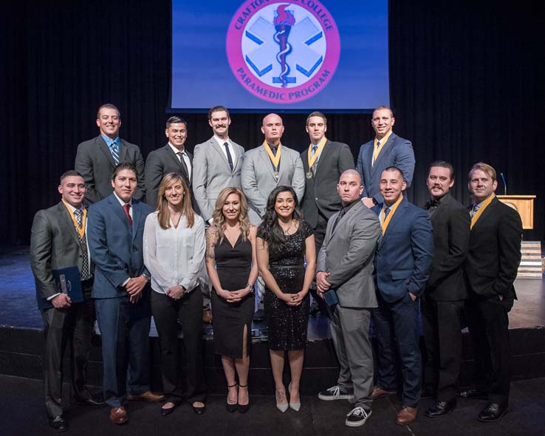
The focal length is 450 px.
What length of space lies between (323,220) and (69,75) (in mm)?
5824

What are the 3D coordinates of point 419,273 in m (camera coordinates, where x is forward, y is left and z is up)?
(2.57, -0.83, -0.32)

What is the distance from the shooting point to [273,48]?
649cm

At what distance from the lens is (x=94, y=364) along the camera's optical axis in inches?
122

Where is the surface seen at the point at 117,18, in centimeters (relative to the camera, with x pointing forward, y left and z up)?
(718, 246, 317)

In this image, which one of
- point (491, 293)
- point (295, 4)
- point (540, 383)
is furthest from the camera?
point (295, 4)

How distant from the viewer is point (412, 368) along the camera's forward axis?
263 cm

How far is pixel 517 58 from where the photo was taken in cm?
775

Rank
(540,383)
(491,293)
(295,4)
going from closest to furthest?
(491,293)
(540,383)
(295,4)

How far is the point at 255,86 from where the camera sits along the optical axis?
6.64 meters

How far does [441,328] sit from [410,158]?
128 centimetres

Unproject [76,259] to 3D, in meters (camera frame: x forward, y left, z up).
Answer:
(2.69, 1.17, -0.25)

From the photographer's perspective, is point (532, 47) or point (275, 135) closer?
point (275, 135)

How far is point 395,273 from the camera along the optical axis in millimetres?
2600

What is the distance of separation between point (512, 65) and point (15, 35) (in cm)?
825

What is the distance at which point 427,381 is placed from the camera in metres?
2.92

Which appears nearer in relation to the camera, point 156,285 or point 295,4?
point 156,285

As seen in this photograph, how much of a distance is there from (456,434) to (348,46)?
5647 millimetres

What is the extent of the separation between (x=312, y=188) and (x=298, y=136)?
13.8 feet

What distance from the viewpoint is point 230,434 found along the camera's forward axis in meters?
2.49

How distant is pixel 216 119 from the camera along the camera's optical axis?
335 centimetres

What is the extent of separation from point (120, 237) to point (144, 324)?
1.87 feet

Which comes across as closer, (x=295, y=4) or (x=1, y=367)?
(x=1, y=367)
